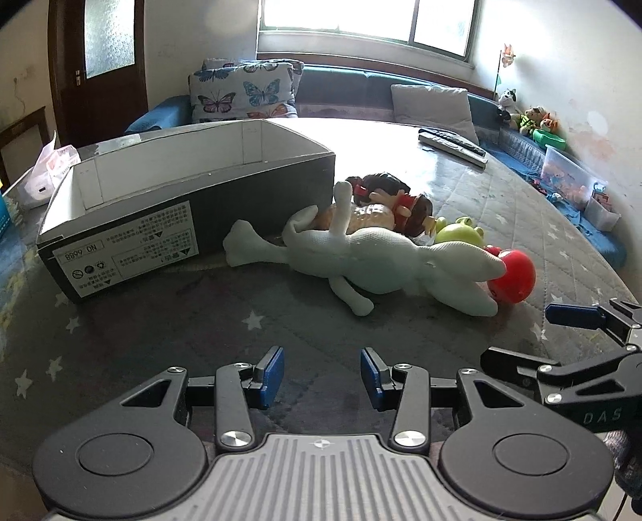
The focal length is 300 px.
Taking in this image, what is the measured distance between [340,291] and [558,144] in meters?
2.208

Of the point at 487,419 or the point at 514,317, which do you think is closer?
the point at 487,419

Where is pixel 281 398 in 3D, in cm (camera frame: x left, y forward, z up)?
(2.6, 17.2, -7.2)

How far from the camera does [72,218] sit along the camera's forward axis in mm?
236

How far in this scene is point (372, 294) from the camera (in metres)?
0.240

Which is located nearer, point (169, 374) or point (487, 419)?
point (487, 419)

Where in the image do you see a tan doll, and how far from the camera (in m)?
[361, 216], 0.259 m

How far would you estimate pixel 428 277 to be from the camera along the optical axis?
23.1 cm

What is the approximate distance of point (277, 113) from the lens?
4.742ft

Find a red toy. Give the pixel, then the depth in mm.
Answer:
(512, 276), 219 mm

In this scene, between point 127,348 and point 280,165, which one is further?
point 280,165

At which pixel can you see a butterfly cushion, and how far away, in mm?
(244, 93), 1369 mm

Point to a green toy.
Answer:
(458,235)

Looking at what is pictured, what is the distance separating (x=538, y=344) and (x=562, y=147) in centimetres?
213.7

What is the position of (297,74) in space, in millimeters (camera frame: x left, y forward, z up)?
(154, 1445, 1215)

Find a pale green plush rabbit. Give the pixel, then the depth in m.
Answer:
(384,256), 0.217 m

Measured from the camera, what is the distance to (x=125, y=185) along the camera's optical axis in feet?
1.039

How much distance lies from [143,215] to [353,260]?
0.160 m

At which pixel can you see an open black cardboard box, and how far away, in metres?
(168, 209), 0.196 metres

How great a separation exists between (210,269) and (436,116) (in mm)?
2024

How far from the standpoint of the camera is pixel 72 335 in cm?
17.7

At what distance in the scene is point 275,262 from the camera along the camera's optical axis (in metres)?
0.243

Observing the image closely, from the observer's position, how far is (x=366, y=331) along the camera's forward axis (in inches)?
8.43
